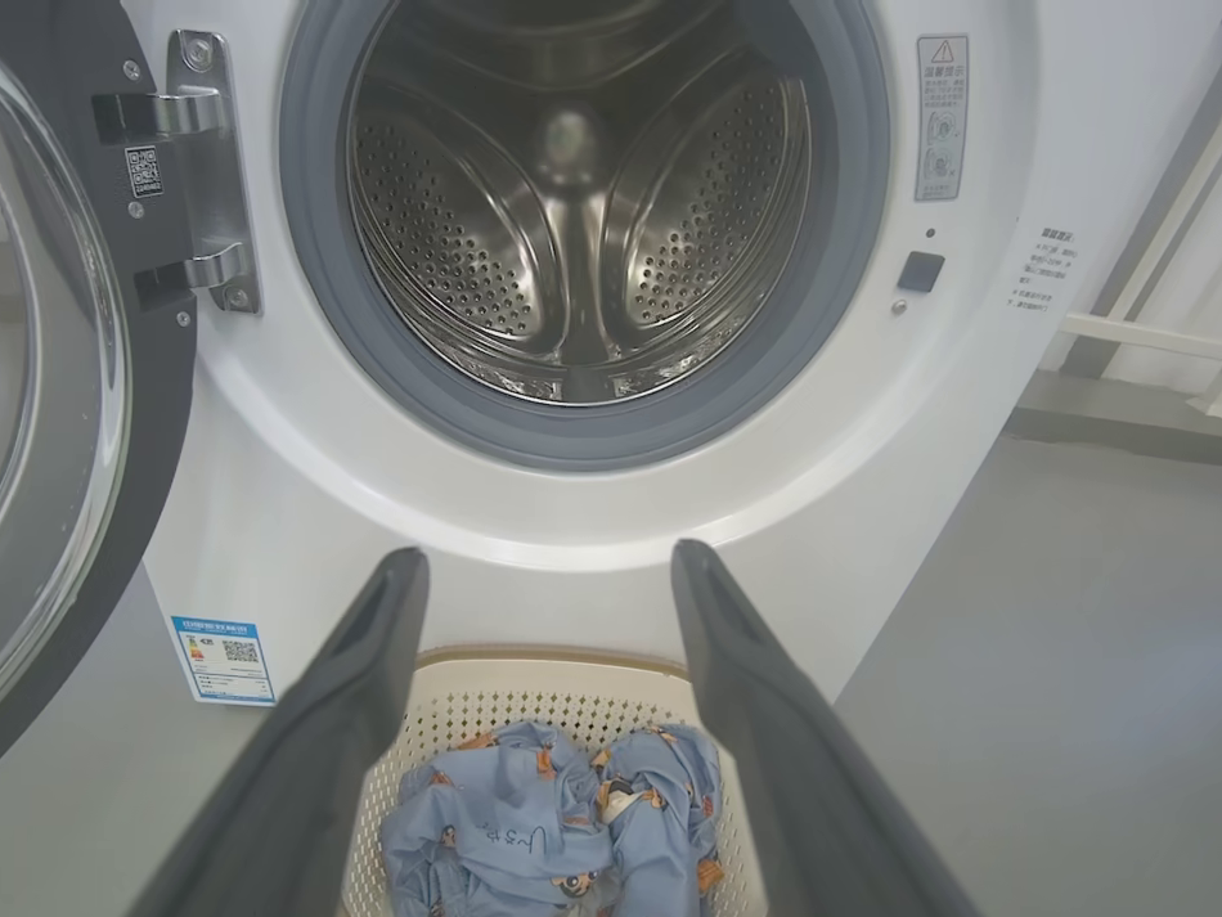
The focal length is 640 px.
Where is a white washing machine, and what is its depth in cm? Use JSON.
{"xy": [261, 291], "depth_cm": 36.2}
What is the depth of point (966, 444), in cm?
42.1
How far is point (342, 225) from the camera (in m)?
0.340
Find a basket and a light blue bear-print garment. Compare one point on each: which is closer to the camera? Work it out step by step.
Basket: pixel (479, 692), depth ≈ 51.4 cm
Light blue bear-print garment: pixel (495, 840), depth ≈ 43.1 cm
Depths: 43.1 < 51.4
Closer to the camera: light blue bear-print garment
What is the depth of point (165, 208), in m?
0.294
